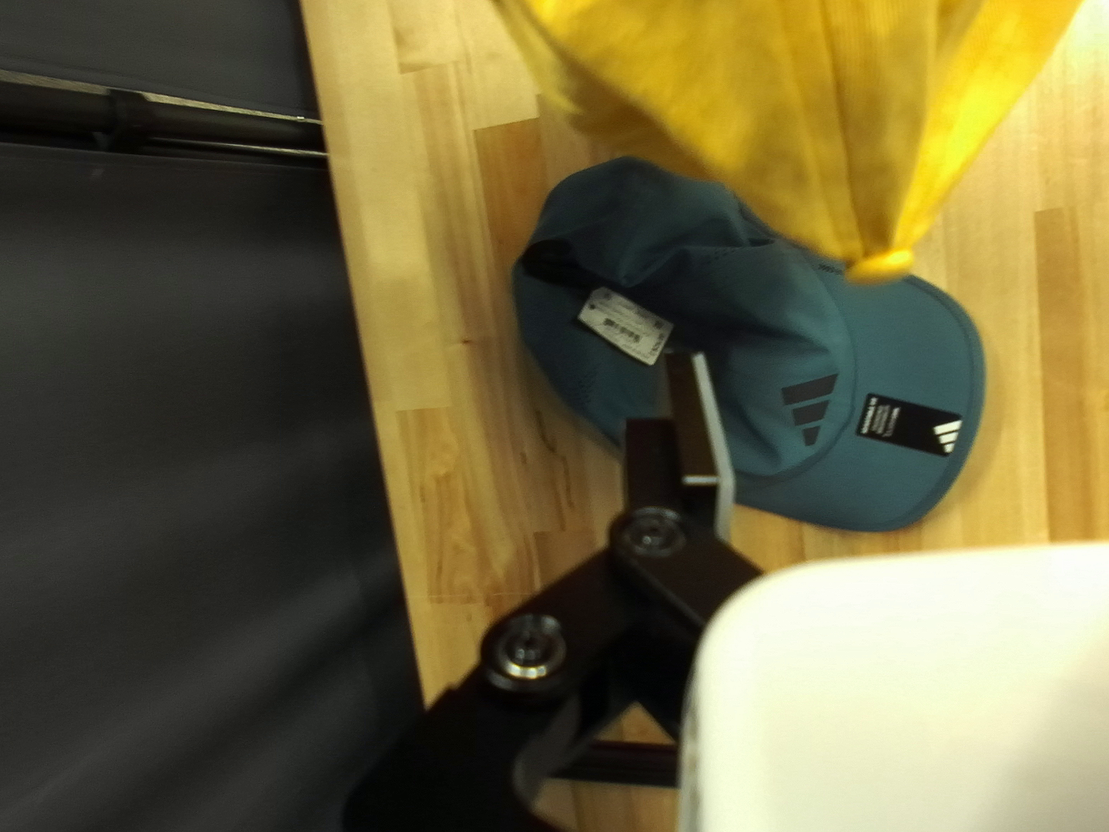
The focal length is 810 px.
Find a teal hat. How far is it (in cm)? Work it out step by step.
Location: (843, 359)
Opposite edges: (528, 248), (966, 455)
Size in the image = sqrt((966 - 528)^2 + (455 - 248)^2) = 484 px
True size ≈ 26.7 cm
Distance = focal length * true size / size in the image = 810 * 26.7 / 484 = 44.7 cm
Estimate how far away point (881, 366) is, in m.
0.444
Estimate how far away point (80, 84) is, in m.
0.417
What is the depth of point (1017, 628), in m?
0.070
